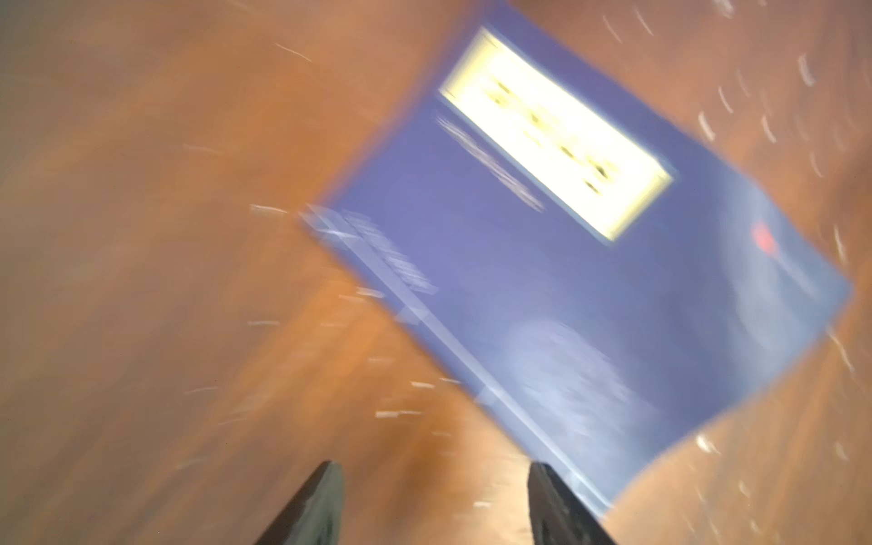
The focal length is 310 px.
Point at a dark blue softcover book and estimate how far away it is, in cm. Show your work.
Pixel: (601, 277)
Edge pixels: (421, 99), (729, 406)
Size in pixels = √((729 - 421)² + (406 - 99)²) = 435 px
Real size ≈ 21.3 cm
Depth = focal length × real size / size in pixels = 310 × 21.3 / 435 = 15.2 cm
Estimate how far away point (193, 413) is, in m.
0.137
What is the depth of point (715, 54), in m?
0.180
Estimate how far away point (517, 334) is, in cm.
14.7
